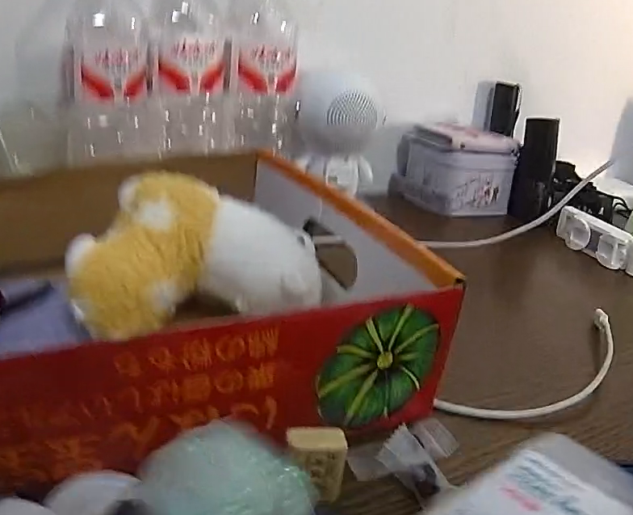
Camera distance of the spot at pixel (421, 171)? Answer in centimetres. The camera is 62.0 cm from the spot at pixel (421, 171).
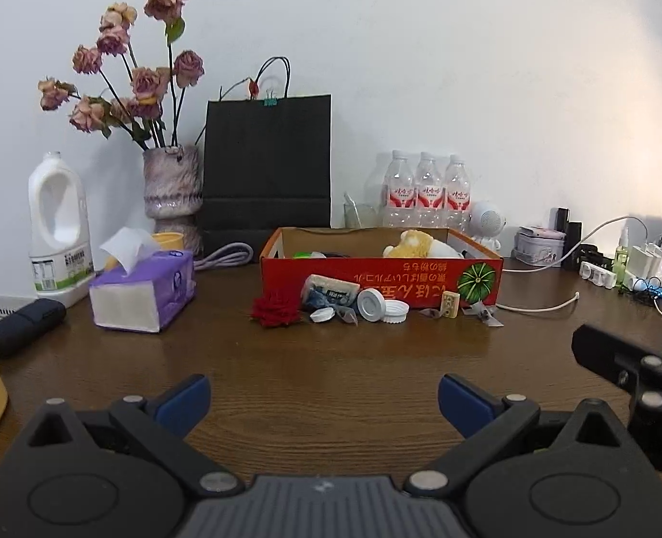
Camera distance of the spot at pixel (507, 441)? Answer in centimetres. The camera is 6.9 cm from the spot at pixel (507, 441).
